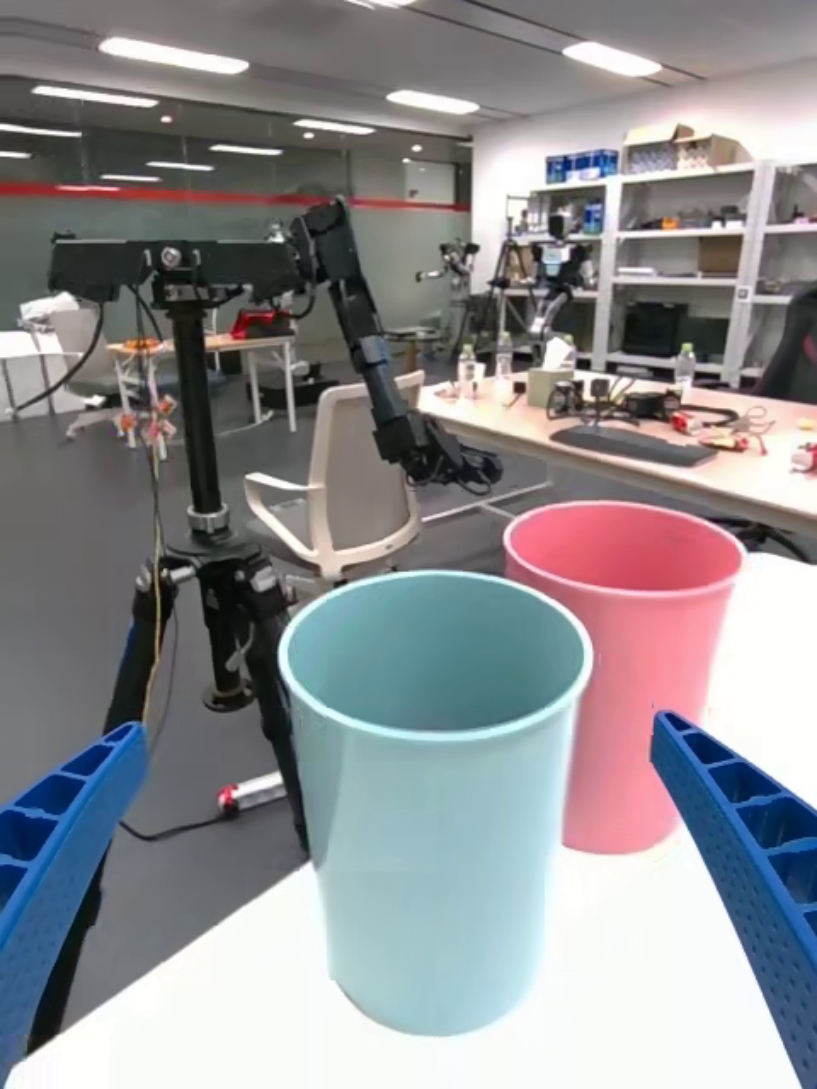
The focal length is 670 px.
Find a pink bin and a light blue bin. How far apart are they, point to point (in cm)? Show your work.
Pink bin: at (639, 681), depth ≈ 42.3 cm
Light blue bin: at (434, 800), depth ≈ 29.8 cm
Offset across the image ≈ 13.8 cm
Depth offset = 42.3 − 29.8 = 12.5 cm
Straight-line distance = √(offset across the image² + depth offset²) = √(13.8² + 12.5²) = 18.6 cm
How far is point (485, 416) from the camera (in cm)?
226.9
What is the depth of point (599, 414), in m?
2.168
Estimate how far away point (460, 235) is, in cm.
770.8
